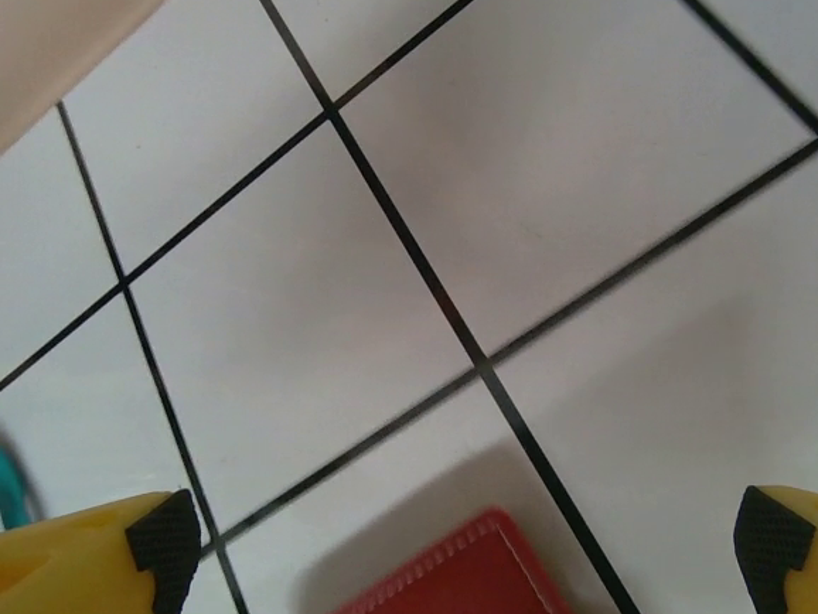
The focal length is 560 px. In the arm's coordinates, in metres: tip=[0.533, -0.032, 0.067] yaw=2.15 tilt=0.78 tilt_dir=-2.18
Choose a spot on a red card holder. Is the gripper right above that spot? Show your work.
Red card holder: at (476, 590)
Going straight down, the gripper lands at: (536, 495)
Gap right in the image ≈ -0.018 m
Gap up in the image ≈ -0.023 m
Image right, in the arm's axes = (cos(yaw), sin(yaw)) = (cos(2.15), sin(2.15)) = (-0.547, 0.837)
Image up, in the arm's axes = (-sin(yaw), cos(yaw)) = (-0.837, -0.547)
Move = gap right × image right + gap up × image up = -0.018 × (-0.547, 0.837) + (-0.023) × (-0.837, -0.547) = (0.029, -0.002) m
Target = tip + move = (0.533, -0.032) + (0.029, -0.002) = (0.562, -0.034) m
Length of the move = √(0.029² + (-0.002)²) = 0.029 m
Lined up (within 0.02 m)? 0.029 ≥ 0.02, so no
